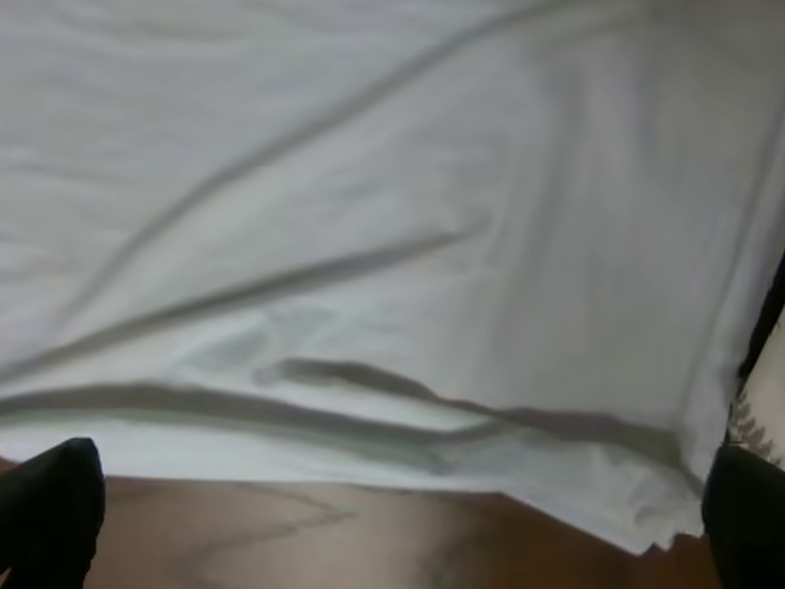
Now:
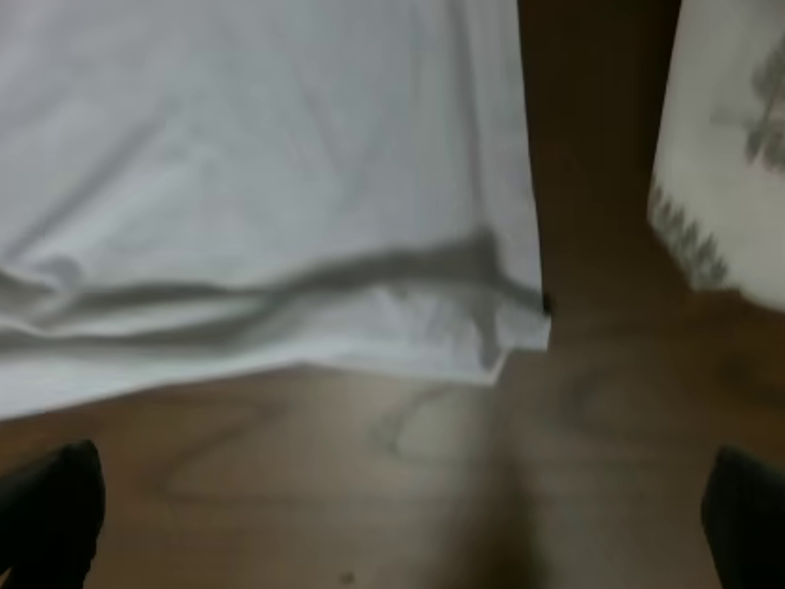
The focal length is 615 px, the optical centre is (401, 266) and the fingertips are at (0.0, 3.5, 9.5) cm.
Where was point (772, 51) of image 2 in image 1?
out of view
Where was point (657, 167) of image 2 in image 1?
[748, 389]
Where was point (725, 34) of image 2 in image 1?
out of view
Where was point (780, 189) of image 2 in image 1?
out of view
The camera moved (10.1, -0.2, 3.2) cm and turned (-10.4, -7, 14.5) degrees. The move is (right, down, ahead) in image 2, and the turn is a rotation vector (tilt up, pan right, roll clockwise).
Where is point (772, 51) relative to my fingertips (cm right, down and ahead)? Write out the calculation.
Same point in image 1: out of view, so can't triangulate
Depth by eye ≈ 18.6 cm
Right of the camera ≈ 11.4 cm
Down from the camera ≈ -6.6 cm
Offset = (right, down, depth) − fingertips = (11.4, -6.6, 18.6) − (0.0, 3.5, 9.5) = (11.4, -10.1, 9.1) cm
Would closing now pinch that exact spot? no
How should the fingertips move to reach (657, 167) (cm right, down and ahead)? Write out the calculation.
Same point in image 1: (748, 389)
Lens distortion: small
Corrected for the turn = (748, 389) rotated by (10.4, 7, -14.5) degrees = (859, 175)
Parallax in x = 859 − 657 = 202 px
Pixels from centre = 859 − 401 = 458 px
Depth = (focal length × move right − pixels from centre × move ahead) / parallax = (615 × 10.1 − 458 × 3.2) / 202 = (6211.5 − 1465.6) / 202 = 4745.9 / 202 = 23.5 cm
Right of the camera = (x − centre x) × depth / focal length = (657 − 401) × 23.5 / 615 = 9.8 cm
Down from the camera = (y − centre y) × depth / focal length = (167 − 266) × 23.5 / 615 = -3.8 cm
Offset = (right, down, depth) − fingertips = (9.8, -3.8, 23.5) − (0.0, 3.5, 9.5) = (9.8, -7.3, 14.0) cm
Would closing now pinch that exact spot? no
